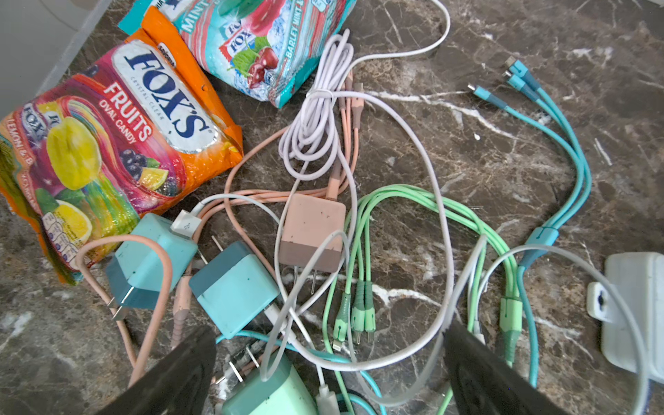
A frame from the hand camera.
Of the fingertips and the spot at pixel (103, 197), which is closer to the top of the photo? the spot at pixel (103, 197)
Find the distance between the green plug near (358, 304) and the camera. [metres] 0.168 metres
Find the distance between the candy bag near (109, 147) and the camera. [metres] 0.161 metres
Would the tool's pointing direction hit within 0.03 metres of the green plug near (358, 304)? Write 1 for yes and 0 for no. 0
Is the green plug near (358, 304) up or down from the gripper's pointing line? down
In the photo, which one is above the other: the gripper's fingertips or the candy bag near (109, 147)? the candy bag near (109, 147)
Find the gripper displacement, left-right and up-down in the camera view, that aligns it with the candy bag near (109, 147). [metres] left: 0.151 metres, up: 0.050 metres
